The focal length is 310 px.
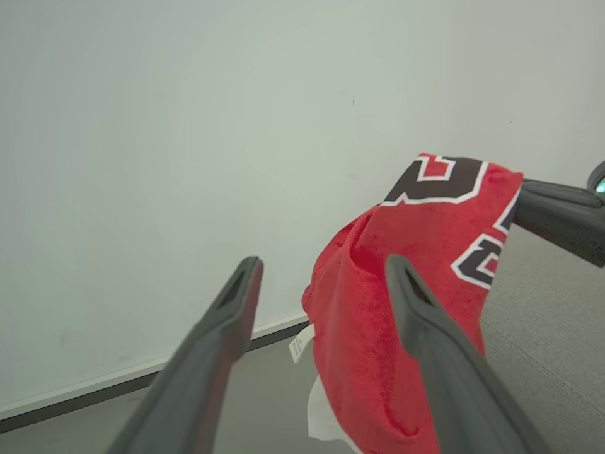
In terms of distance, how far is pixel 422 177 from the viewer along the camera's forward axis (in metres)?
0.16

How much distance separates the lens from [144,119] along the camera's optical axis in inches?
19.67

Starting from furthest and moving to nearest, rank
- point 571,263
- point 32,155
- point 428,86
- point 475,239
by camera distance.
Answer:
1. point 428,86
2. point 571,263
3. point 32,155
4. point 475,239

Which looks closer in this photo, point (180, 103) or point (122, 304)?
point (180, 103)

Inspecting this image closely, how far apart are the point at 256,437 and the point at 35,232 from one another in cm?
54.8

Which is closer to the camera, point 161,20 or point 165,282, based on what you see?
point 161,20

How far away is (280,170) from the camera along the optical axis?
25.03 inches

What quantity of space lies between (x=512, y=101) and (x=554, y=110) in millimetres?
245

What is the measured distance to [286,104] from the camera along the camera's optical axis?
58.7 cm

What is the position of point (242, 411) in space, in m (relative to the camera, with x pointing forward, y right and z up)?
(0.657, -0.131, -0.405)

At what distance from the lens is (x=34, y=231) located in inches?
19.37

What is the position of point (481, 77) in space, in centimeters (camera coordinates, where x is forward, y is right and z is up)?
(76.1, 45.1, 37.7)

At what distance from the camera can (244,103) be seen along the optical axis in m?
0.56

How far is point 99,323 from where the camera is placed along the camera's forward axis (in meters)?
0.60

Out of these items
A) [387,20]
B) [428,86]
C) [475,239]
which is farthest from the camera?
[428,86]

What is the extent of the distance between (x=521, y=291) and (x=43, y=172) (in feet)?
2.53

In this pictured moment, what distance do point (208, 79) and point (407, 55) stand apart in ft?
1.37

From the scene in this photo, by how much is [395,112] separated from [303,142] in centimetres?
23.6

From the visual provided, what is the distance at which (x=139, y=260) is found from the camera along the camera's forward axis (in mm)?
583

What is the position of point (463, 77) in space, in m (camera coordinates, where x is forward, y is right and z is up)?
(0.736, 0.390, 0.364)

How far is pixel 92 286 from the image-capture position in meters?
0.56

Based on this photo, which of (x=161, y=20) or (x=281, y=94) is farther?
(x=281, y=94)

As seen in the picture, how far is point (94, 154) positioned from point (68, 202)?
8.9 centimetres
